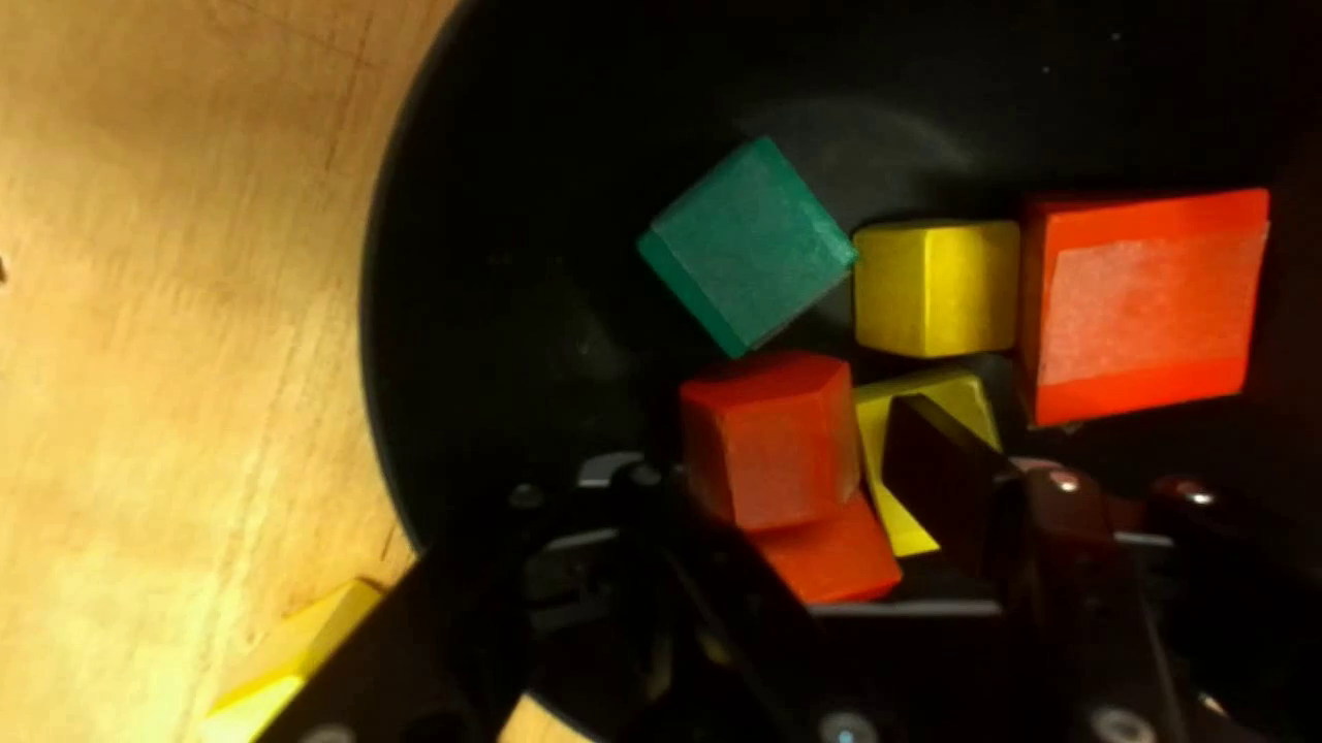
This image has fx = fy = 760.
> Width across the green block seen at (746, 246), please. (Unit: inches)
1.3in
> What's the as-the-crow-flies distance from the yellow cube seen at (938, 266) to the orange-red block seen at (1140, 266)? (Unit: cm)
3.4cm
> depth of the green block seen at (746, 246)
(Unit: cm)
14.8cm
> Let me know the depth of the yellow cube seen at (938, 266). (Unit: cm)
15.1cm
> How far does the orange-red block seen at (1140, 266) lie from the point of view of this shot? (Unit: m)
0.136m
